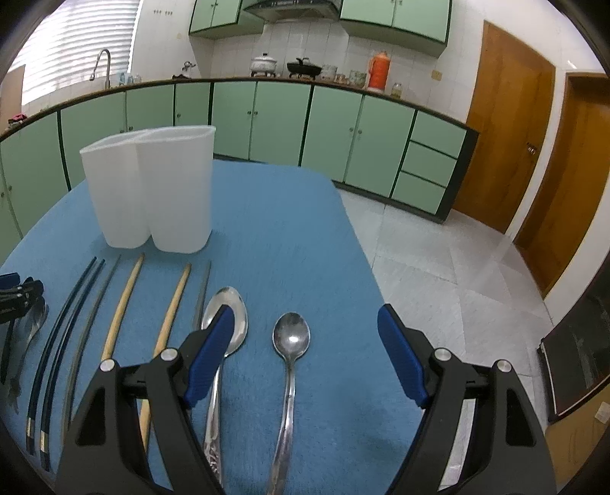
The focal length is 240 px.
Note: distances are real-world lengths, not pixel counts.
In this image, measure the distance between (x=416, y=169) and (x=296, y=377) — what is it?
1.618m

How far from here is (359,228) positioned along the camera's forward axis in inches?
51.22

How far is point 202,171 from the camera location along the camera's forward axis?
0.180 metres

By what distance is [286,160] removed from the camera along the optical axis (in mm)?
1741

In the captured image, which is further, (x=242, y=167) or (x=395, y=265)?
(x=395, y=265)

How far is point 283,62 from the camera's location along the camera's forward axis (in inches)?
66.48

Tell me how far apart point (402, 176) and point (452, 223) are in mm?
622

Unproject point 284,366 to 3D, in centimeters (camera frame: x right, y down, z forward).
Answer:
(-1.5, 8.0, 14.7)

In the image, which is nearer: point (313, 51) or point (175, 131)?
point (175, 131)

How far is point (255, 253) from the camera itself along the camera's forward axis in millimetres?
236

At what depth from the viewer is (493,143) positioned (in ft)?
4.670

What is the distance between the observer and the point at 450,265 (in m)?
1.167

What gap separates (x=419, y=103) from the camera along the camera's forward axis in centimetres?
152.7

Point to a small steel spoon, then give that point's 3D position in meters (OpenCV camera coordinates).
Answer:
(291, 343), at (-0.011, 0.065, 0.154)

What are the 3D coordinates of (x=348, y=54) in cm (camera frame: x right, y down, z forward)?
(36.2, -170.1, 147.9)

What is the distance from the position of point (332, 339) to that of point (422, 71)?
2.178m

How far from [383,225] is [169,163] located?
1.352 metres

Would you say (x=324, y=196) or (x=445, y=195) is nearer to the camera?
(x=324, y=196)

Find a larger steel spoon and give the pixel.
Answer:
[236,310]
